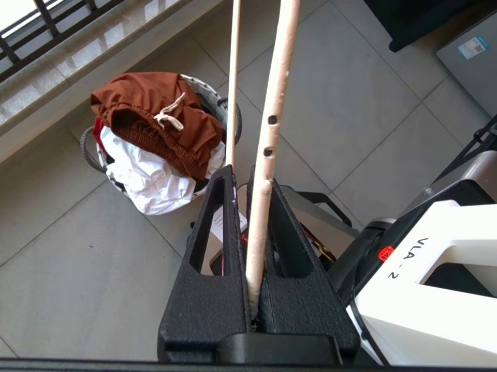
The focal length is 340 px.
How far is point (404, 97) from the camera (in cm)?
144.0
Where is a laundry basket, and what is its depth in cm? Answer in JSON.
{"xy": [214, 104], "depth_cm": 95.9}
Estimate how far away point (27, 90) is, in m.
0.938
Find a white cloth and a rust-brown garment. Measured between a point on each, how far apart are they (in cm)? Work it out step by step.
White cloth: pixel (159, 189), depth ≈ 87.7 cm
Rust-brown garment: pixel (129, 101), depth ≈ 76.9 cm
Gap across the image ≈ 20.7 cm
Depth gap = 87.7 − 76.9 = 10.8 cm
Distance = √(gap across the image² + depth gap²) = √(20.7² + 10.8²) = 23.3 cm
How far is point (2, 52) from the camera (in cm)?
87.6
